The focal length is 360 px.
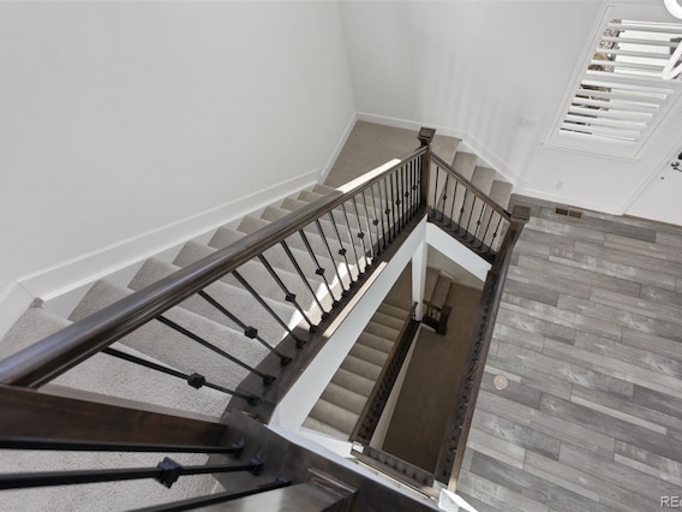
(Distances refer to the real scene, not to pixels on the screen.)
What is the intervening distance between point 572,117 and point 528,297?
194 centimetres

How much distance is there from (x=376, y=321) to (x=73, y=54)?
14.7 feet

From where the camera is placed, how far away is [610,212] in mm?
4229

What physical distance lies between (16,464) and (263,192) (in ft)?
8.67

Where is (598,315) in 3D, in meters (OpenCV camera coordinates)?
(2.57, 0.59, 3.51)

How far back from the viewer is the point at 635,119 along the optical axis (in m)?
3.41

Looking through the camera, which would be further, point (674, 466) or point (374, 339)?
point (374, 339)

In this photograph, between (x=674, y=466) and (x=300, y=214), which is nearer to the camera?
(x=300, y=214)

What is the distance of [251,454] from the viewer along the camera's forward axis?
1359 millimetres

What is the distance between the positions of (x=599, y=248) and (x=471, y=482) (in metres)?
2.91

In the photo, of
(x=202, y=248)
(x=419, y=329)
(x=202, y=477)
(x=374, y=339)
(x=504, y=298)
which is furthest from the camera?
(x=419, y=329)

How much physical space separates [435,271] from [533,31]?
3.58 meters

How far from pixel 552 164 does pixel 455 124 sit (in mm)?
1243

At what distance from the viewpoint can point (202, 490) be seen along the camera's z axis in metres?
1.35

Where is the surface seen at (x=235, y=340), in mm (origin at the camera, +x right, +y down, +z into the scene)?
(-525, 426, 1841)

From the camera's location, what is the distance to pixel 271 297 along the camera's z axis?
2348 mm

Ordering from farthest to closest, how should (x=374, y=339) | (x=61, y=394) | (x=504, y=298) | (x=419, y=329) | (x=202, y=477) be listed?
(x=419, y=329) > (x=374, y=339) > (x=504, y=298) > (x=202, y=477) > (x=61, y=394)

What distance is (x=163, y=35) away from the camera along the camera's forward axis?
7.34 ft

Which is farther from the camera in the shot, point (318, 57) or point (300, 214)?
point (318, 57)

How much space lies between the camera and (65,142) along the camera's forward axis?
1909 millimetres

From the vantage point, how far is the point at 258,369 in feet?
5.73

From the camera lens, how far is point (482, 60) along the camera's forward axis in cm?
380

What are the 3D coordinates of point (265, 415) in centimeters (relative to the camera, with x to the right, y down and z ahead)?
(-32, 69, 159)
